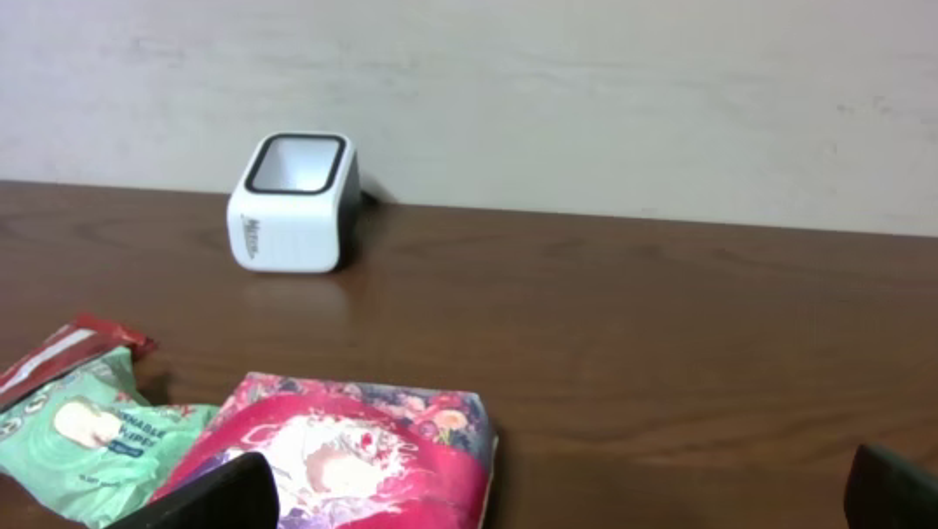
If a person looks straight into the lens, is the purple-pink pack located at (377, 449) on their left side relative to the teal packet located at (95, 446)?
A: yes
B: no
A
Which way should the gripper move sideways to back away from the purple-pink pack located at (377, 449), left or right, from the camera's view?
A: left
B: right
B
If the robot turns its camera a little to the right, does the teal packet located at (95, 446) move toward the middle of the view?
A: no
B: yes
A
